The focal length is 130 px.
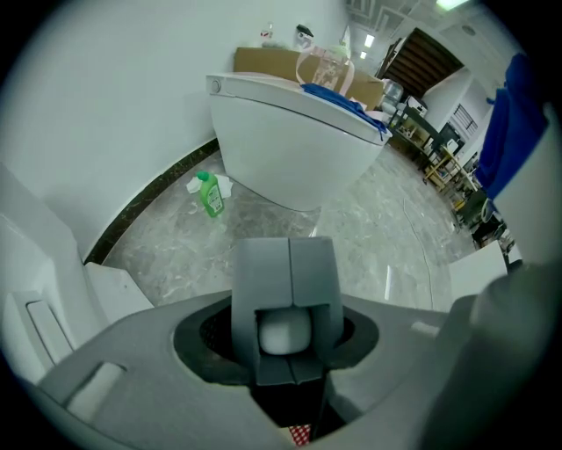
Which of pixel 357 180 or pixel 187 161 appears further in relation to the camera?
pixel 357 180

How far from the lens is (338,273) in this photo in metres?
0.546

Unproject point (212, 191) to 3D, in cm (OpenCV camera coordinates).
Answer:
(-24.5, -12.4, 47.1)

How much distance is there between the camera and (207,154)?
0.780m

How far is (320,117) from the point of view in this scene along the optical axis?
0.282 m

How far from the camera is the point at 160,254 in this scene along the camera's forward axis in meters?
0.450

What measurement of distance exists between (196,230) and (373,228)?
3.201 ft

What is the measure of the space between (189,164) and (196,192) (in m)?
0.233

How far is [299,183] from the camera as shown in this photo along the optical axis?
0.504 meters

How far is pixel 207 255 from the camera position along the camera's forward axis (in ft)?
1.624

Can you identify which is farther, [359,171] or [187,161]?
[187,161]

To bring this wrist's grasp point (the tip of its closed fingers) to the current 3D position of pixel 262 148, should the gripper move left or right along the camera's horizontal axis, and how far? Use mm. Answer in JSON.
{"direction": "left", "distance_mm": 63}

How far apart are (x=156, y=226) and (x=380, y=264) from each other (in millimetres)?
1157

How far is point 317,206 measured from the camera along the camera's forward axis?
2.162 ft

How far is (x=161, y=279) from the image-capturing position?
40.5 cm

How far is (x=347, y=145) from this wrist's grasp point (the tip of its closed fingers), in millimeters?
393

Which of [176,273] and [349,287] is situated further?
[349,287]

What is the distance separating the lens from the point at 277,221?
63.1 centimetres

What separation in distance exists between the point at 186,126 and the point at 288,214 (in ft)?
2.387

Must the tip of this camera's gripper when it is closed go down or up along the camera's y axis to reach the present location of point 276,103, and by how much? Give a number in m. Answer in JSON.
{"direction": "up", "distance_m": 0.389}

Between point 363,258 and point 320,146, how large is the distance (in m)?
0.579

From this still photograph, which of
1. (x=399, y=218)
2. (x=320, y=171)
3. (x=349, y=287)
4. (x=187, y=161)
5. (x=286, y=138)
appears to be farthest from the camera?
(x=399, y=218)

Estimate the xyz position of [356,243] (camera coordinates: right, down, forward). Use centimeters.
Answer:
(42.4, 10.9, 64.2)

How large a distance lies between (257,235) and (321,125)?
0.468 m

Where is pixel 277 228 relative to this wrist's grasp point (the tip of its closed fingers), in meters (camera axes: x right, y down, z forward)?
(-0.006, -0.028, 0.500)

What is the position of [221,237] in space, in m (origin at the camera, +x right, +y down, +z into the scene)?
(-0.238, 0.061, 0.543)

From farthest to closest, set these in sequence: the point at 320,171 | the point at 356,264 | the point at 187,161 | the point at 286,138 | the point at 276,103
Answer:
the point at 187,161 → the point at 356,264 → the point at 320,171 → the point at 286,138 → the point at 276,103
